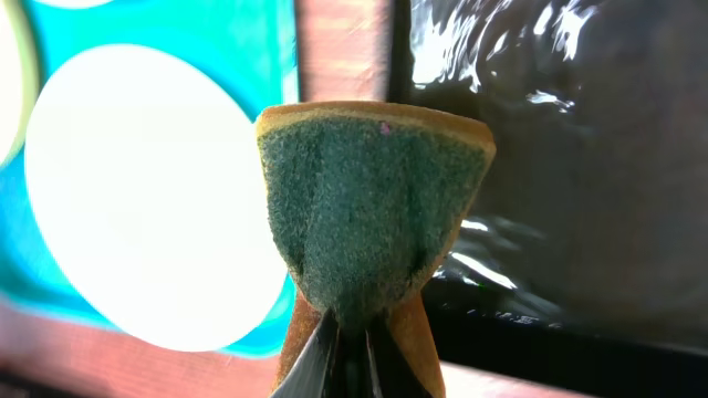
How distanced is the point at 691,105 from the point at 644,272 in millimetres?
74

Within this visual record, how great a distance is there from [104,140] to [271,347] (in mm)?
169

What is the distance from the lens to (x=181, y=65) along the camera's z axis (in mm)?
192

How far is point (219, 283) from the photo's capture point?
236mm

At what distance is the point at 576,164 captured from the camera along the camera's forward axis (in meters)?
0.158

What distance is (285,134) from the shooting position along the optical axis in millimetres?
90

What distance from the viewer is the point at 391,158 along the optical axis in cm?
8.7

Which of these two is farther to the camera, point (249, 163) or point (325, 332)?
point (249, 163)

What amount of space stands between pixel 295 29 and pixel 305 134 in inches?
4.35

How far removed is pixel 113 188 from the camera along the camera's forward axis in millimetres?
237

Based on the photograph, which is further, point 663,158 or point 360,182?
point 663,158

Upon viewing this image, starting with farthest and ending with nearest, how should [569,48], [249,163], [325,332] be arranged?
[249,163] > [569,48] > [325,332]

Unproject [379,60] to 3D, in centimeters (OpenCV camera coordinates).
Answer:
(1.4, -6.5, 17.0)

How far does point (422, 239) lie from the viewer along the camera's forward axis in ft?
0.292

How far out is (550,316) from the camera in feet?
0.594

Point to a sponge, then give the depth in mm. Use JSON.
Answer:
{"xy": [371, 210], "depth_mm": 87}

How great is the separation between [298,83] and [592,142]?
137mm

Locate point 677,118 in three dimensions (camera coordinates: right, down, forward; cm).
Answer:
(13.3, -3.2, 14.4)
